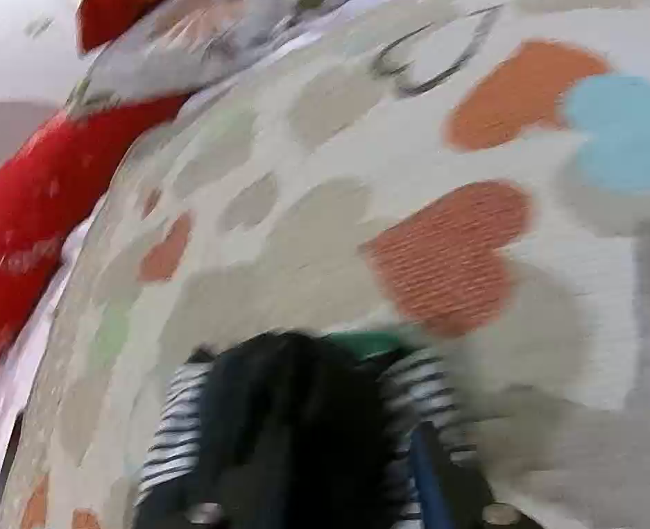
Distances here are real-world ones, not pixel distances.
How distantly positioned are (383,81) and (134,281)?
1.020 feet

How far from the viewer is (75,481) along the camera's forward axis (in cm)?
30.5

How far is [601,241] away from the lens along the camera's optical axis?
157 millimetres

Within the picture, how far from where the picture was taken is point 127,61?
616mm

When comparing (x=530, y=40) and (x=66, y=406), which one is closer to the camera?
(x=530, y=40)

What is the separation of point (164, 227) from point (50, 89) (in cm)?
179.3

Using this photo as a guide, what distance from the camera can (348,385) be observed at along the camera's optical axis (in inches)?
5.44

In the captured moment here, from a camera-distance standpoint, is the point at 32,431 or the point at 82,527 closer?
the point at 82,527

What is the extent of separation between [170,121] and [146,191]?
0.216 metres

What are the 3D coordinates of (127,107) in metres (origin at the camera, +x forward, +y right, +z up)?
(0.678, -0.354, 0.291)

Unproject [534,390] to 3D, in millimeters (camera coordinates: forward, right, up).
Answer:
(144, 80, -46)

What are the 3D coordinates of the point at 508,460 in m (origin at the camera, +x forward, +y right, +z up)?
(0.135, 0.068, -0.071)

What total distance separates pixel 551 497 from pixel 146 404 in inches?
10.96

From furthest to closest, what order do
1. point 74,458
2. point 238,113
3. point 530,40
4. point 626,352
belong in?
point 238,113 > point 74,458 > point 530,40 > point 626,352

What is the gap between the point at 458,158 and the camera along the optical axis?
9.21 inches

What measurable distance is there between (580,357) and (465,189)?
0.111 m

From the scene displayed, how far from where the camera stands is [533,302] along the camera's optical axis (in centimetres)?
16.2

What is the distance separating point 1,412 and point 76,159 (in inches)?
19.36

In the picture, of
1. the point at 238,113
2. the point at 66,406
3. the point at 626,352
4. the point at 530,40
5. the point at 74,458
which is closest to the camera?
the point at 626,352

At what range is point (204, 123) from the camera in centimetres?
54.0

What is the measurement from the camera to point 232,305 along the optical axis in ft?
0.948

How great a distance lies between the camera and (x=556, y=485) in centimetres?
11.9
